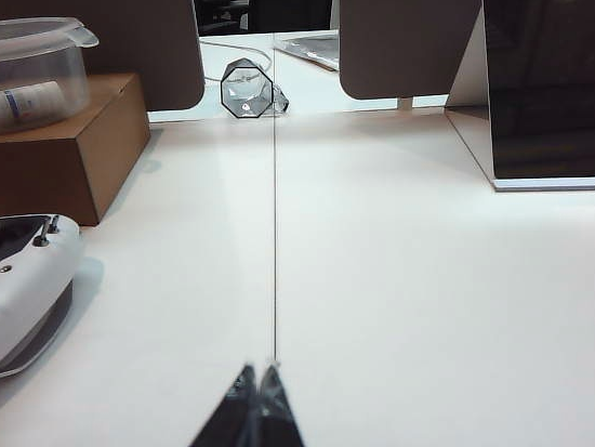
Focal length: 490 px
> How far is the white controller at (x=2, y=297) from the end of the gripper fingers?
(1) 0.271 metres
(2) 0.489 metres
(1) 0.271 metres
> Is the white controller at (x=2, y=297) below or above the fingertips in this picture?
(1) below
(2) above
(2) above
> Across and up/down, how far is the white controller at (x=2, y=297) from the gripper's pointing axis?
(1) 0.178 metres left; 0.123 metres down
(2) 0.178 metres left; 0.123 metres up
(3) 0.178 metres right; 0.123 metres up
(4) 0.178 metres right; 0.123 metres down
(1) 0.178 metres left; 0.123 metres down
